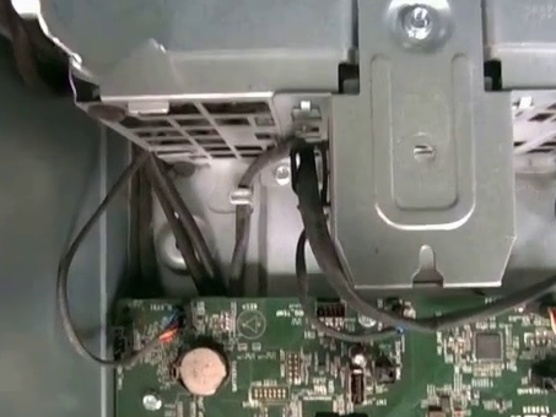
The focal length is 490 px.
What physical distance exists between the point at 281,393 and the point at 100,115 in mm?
132

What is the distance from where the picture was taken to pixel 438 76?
13.1 cm

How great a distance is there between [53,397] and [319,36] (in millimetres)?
149

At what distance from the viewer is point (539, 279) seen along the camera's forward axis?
0.703ft

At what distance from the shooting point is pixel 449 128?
130 mm

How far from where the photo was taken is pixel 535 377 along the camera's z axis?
0.197 meters

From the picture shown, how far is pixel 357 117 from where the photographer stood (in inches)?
5.21

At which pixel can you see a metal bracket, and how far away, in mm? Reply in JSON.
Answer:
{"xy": [424, 123], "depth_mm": 130}

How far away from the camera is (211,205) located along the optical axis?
9.19 inches

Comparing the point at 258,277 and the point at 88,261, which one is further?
the point at 258,277

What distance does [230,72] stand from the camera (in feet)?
0.453

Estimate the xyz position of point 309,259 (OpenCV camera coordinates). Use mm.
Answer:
(15, 24, 224)

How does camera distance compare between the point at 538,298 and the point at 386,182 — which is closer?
the point at 386,182

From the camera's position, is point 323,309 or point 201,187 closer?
point 323,309

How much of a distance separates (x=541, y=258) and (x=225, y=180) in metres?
0.151

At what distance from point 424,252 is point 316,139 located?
0.170 ft

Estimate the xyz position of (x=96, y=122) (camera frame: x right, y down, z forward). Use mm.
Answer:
(-76, -36, 212)

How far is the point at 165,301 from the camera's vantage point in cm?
21.4
